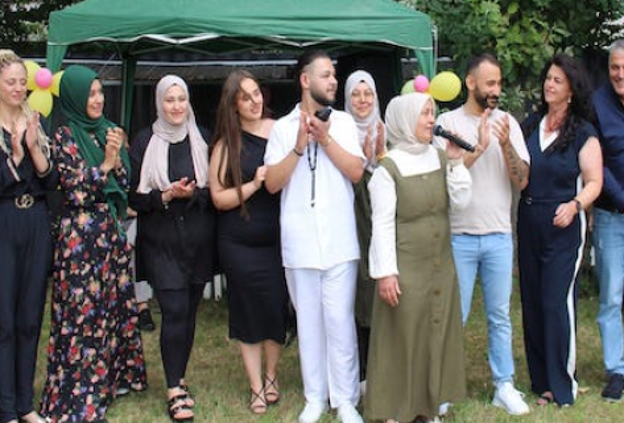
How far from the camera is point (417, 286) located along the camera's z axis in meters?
4.65

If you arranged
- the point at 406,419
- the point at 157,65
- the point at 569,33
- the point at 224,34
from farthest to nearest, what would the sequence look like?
the point at 157,65, the point at 569,33, the point at 224,34, the point at 406,419

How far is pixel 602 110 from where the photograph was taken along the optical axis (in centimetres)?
513

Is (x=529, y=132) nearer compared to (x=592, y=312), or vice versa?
(x=529, y=132)

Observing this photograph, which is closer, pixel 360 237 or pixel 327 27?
pixel 360 237

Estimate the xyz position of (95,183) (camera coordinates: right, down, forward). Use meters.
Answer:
(-1.01, -0.13, 4.92)

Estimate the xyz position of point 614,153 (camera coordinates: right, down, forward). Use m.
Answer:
(1.51, -0.29, 5.08)

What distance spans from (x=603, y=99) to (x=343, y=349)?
5.99 feet

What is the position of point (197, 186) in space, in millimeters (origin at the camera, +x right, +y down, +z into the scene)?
(-556, -123, 5061)

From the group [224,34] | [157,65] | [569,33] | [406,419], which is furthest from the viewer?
[157,65]

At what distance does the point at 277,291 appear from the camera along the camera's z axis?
203 inches

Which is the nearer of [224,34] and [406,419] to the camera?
[406,419]

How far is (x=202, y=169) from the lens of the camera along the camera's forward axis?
16.7 feet

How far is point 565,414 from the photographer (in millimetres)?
4978

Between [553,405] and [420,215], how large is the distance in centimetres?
126

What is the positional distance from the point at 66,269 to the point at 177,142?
0.81m

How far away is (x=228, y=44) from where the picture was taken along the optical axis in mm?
7920

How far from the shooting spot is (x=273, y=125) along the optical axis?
16.5ft

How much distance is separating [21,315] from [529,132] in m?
2.59

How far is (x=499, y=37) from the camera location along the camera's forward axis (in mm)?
7909

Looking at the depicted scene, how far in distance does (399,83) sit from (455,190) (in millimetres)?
3410

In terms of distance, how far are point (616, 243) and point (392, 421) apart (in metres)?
1.49

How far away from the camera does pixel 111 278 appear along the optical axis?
507cm
